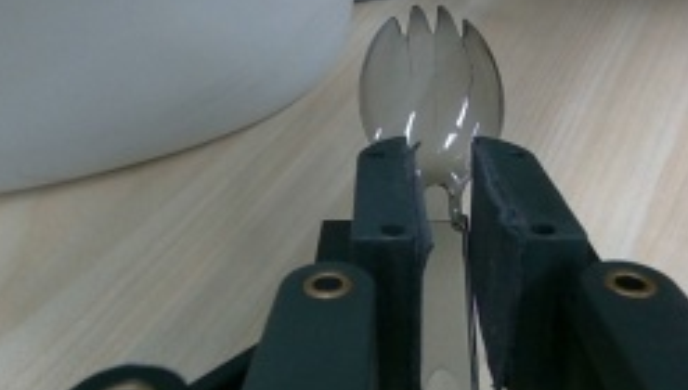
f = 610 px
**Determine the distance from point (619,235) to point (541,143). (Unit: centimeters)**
It's about 3.8 centimeters.

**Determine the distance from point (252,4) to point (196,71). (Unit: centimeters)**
It's about 2.4 centimeters.

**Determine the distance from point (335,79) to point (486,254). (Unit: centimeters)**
It's about 13.1 centimeters.

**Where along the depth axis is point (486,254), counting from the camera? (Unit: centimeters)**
Depth: 8.8 centimeters.

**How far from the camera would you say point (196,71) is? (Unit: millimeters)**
Around 164 millimeters.

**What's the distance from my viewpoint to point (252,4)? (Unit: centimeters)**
Roughly 15.4 centimeters.

